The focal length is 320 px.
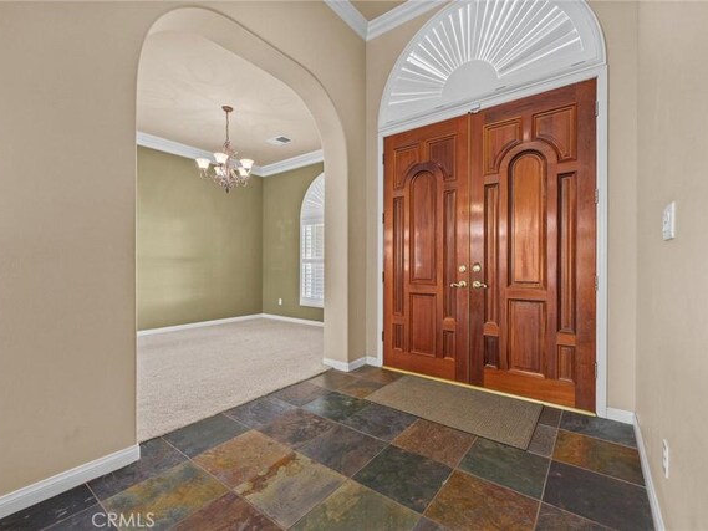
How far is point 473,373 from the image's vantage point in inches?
109

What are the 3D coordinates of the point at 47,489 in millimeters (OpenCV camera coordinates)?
(-1415, 1039, 1534)

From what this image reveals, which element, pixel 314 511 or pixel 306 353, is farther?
pixel 306 353

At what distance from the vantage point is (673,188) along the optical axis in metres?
1.17

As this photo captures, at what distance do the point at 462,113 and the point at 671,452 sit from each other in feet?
8.58

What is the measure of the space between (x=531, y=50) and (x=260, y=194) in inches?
222

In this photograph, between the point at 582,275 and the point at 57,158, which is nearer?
the point at 57,158

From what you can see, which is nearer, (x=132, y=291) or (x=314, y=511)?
(x=314, y=511)

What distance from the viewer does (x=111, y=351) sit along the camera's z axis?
68.0 inches

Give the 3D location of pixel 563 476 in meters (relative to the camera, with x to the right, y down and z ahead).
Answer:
(1.07, 1.08, 1.62)

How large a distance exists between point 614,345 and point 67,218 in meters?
3.31

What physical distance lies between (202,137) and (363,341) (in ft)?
14.2

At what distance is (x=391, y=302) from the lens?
3293mm

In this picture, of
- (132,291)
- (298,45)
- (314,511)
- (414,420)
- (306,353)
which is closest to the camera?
(314,511)

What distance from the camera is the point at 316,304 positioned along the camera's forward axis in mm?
6103

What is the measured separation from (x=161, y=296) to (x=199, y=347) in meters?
1.73

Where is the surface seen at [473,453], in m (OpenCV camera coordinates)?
(0.69, 1.08, 1.84)

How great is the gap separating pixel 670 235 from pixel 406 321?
2.23 metres

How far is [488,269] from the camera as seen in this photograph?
2673 millimetres

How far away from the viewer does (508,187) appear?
8.43 feet

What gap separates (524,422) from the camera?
217 centimetres

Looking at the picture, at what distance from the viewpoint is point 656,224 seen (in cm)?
144

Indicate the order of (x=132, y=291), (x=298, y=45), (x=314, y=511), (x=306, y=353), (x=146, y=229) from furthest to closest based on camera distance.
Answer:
(x=146, y=229), (x=306, y=353), (x=298, y=45), (x=132, y=291), (x=314, y=511)
